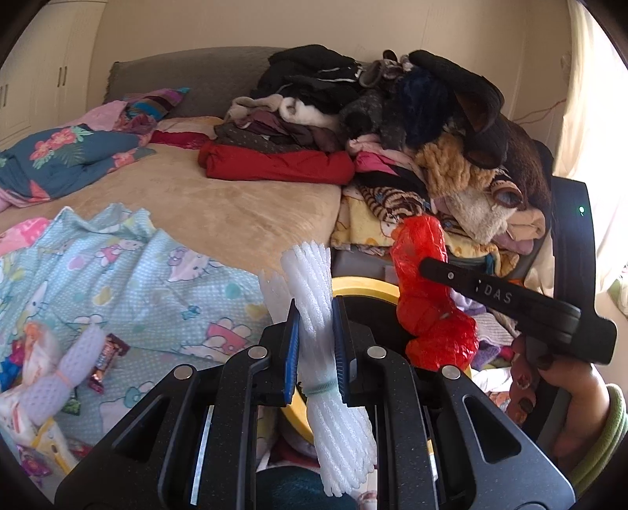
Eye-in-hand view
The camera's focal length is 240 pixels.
Prompt: The red bag and the point at column 349, row 297: which is further from the camera?
Response: It would be the point at column 349, row 297.

Prompt: I'd like the distance from the camera to the bed located at column 220, row 204. Use inches.
Response: It's 22.0 in away.

